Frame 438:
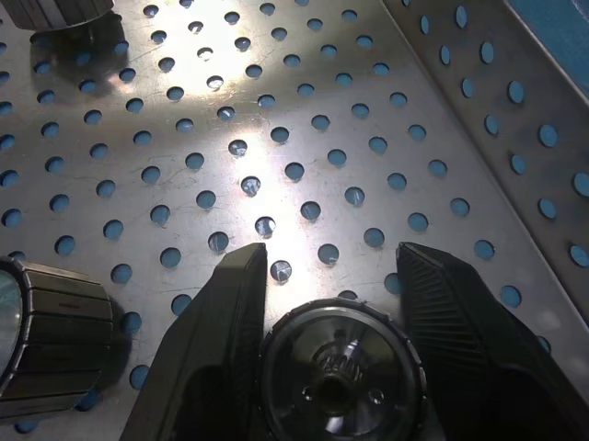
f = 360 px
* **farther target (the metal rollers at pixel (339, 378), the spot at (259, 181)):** the spot at (259, 181)
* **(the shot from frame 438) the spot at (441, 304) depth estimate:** 7.9 cm
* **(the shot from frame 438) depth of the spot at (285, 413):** 8.1 cm
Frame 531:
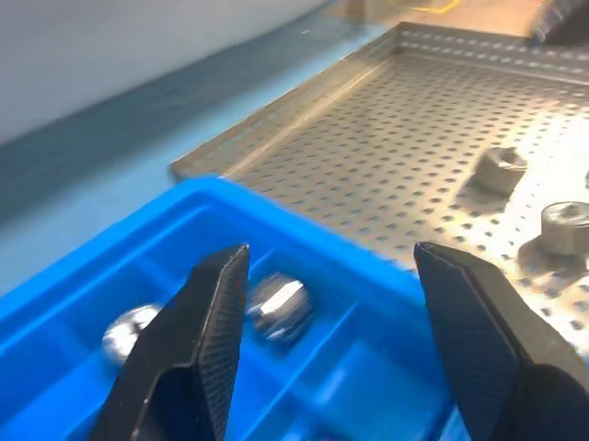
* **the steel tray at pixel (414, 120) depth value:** 37.9 cm
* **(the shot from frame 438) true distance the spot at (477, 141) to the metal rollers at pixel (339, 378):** 9.2 cm
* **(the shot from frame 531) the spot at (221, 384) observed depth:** 7.1 cm
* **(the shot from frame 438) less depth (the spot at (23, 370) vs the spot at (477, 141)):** the spot at (23, 370)
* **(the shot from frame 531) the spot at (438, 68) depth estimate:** 47.3 cm
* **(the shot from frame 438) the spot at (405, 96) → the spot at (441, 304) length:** 8.7 cm
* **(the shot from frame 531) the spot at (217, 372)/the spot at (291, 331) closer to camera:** the spot at (217, 372)
